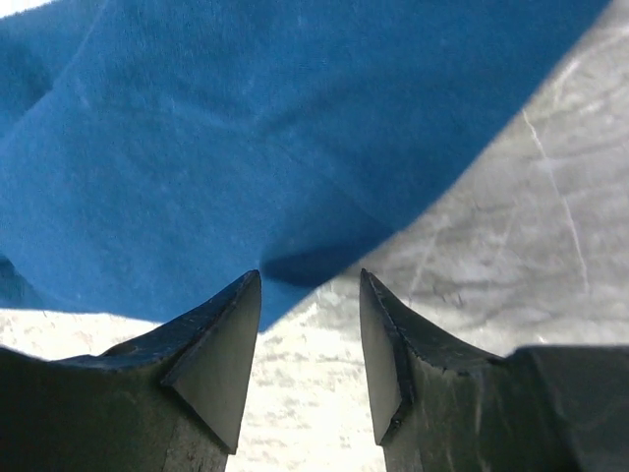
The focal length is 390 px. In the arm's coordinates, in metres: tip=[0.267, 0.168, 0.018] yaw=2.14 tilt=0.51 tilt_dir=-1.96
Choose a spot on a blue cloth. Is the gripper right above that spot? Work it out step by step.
Blue cloth: at (193, 143)
Where the gripper would land: (311, 277)
Gap right in the picture ≈ -0.038 m
Gap up in the picture ≈ 0.053 m
Picture right, in the arm's axes = (cos(yaw), sin(yaw)) = (cos(2.14), sin(2.14)) = (-0.539, 0.842)
Picture up, in the arm's axes = (-sin(yaw), cos(yaw)) = (-0.842, -0.539)
Move = gap right * picture right + gap up * picture up = -0.038 * (-0.539, 0.842) + 0.053 * (-0.842, -0.539) = (-0.024, -0.061) m
New position = tip + move = (0.267, 0.168) + (-0.024, -0.061) = (0.243, 0.107) m
Length of the move = sqrt((-0.024)^2 + (-0.061)^2) = 0.066 m
Lined up (within 0.02 m)? 0.066 >= 0.02, so no
